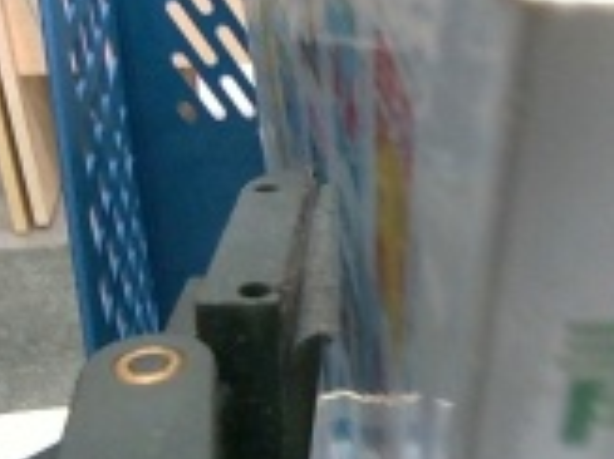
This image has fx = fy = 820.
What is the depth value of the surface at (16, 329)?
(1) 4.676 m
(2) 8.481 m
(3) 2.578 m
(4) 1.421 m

(4)

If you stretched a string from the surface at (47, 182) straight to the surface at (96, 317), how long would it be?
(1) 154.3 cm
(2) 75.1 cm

(1)

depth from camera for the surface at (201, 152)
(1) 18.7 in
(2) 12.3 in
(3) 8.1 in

(2)

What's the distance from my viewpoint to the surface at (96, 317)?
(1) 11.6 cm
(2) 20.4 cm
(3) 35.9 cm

(2)

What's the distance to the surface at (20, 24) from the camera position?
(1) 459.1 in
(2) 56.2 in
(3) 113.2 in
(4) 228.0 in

(2)

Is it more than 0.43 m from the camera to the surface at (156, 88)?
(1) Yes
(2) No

(2)

